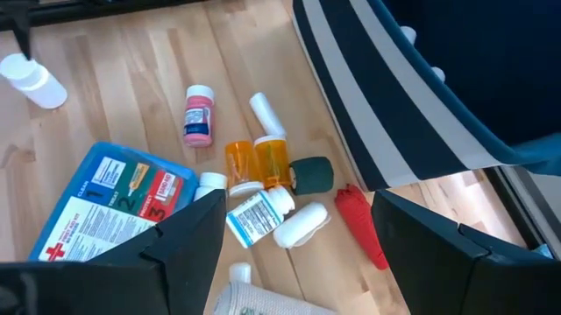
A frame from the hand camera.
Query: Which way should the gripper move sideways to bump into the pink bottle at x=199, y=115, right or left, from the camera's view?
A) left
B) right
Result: A) left
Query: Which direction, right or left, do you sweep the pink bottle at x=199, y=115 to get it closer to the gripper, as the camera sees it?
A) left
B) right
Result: B) right
